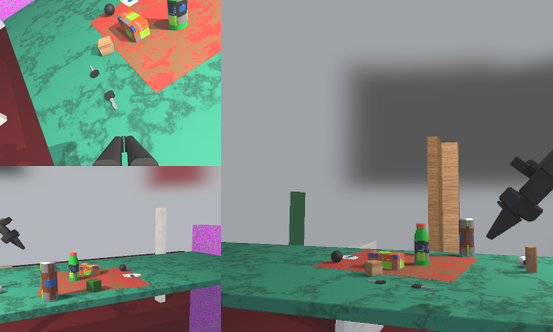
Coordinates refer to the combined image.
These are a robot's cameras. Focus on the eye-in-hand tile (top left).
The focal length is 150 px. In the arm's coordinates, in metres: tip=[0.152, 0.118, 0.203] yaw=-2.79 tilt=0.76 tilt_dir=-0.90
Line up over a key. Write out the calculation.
Key: pixel (110, 98)
Spot straight below the gripper: (147, 165)
Error right in the image ~ -0.062 m
Error up in the image ~ 0.143 m
Image right, in the arm's axes = (cos(yaw), sin(yaw)) = (cos(-2.79), sin(-2.79)) = (-0.939, -0.344)
Image up, in the arm's axes = (-sin(yaw), cos(yaw)) = (0.344, -0.939)
Move = error right * image right + error up * image up = -0.062 * (-0.939, -0.344) + 0.143 * (0.344, -0.939) = (0.107, -0.113) m
New position = tip + move = (0.152, 0.118) + (0.107, -0.113) = (0.259, 0.005) m
Distance to move = sqrt(0.107**2 + (-0.113)**2) = 0.156 m
Already lined up (within 0.02 m)? 0.156 >= 0.02, so no
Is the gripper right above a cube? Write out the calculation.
Cube: pixel (105, 46)
Spot straight below the gripper: (147, 165)
Error right in the image ~ -0.067 m
Error up in the image ~ 0.300 m
Image right, in the arm's axes = (cos(yaw), sin(yaw)) = (cos(-2.79), sin(-2.79)) = (-0.939, -0.344)
Image up, in the arm's axes = (-sin(yaw), cos(yaw)) = (0.344, -0.939)
Move = error right * image right + error up * image up = -0.067 * (-0.939, -0.344) + 0.300 * (0.344, -0.939) = (0.166, -0.259) m
New position = tip + move = (0.152, 0.118) + (0.166, -0.259) = (0.318, -0.141) m
Distance to move = sqrt(0.166**2 + (-0.259)**2) = 0.308 m
Lined up (within 0.02 m)? 0.308 >= 0.02, so no
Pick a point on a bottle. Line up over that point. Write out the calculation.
Bottle: pixel (177, 9)
Spot straight below the gripper: (147, 165)
Error right in the image ~ 0.125 m
Error up in the image ~ 0.312 m
Image right, in the arm's axes = (cos(yaw), sin(yaw)) = (cos(-2.79), sin(-2.79)) = (-0.939, -0.344)
Image up, in the arm's axes = (-sin(yaw), cos(yaw)) = (0.344, -0.939)
Move = error right * image right + error up * image up = 0.125 * (-0.939, -0.344) + 0.312 * (0.344, -0.939) = (-0.010, -0.336) m
New position = tip + move = (0.152, 0.118) + (-0.010, -0.336) = (0.142, -0.218) m
Distance to move = sqrt((-0.010)**2 + (-0.336)**2) = 0.336 m
Already lined up (within 0.02 m)? 0.336 >= 0.02, so no
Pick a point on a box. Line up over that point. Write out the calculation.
Box: pixel (133, 25)
Spot straight below the gripper: (147, 165)
Error right in the image ~ 0.018 m, ignoring height (the point only appears left of the landing spot because of the viewpoint)
Error up in the image ~ 0.329 m
Image right, in the arm's axes = (cos(yaw), sin(yaw)) = (cos(-2.79), sin(-2.79)) = (-0.939, -0.344)
Image up, in the arm's axes = (-sin(yaw), cos(yaw)) = (0.344, -0.939)
Move = error right * image right + error up * image up = 0.018 * (-0.939, -0.344) + 0.329 * (0.344, -0.939) = (0.096, -0.315) m
New position = tip + move = (0.152, 0.118) + (0.096, -0.315) = (0.248, -0.197) m
Distance to move = sqrt(0.096**2 + (-0.315)**2) = 0.329 m
Already lined up (within 0.02 m)? 0.329 >= 0.02, so no
